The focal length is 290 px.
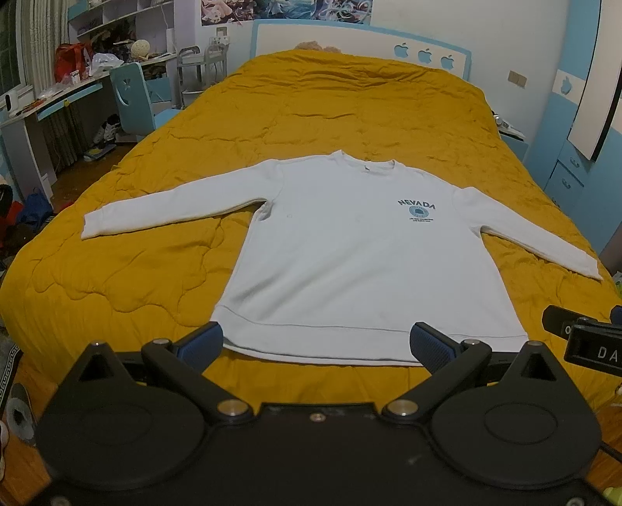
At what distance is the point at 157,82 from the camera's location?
1.480 m

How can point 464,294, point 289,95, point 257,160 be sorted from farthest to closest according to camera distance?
point 289,95 → point 257,160 → point 464,294

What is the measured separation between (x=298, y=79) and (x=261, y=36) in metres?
0.651

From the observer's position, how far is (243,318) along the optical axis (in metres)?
0.370

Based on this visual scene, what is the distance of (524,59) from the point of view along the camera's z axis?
1459 mm

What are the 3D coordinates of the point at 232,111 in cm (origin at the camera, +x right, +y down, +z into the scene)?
(-35.3, -58.7, 103.5)

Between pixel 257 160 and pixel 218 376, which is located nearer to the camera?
pixel 218 376

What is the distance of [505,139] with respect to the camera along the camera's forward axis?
151.5 cm

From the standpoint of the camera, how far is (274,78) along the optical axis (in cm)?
135.2

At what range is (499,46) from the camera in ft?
4.716

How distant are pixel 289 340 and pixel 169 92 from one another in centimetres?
196.6

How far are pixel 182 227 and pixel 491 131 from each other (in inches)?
64.82

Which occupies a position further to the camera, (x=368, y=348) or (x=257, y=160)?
(x=257, y=160)

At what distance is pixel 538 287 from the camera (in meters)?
0.481

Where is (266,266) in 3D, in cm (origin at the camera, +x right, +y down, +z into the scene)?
(-8.5, 1.3, 45.0)

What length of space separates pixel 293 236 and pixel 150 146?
0.619m

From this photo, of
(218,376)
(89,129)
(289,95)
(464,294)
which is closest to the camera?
(218,376)

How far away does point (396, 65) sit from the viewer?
145.3 cm

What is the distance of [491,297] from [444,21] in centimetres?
203.5

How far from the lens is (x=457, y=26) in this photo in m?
1.409

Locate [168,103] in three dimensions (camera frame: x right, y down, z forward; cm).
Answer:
(-104.6, -105.8, 161.1)

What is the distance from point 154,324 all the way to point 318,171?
524 mm

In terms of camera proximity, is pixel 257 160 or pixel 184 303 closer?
pixel 184 303
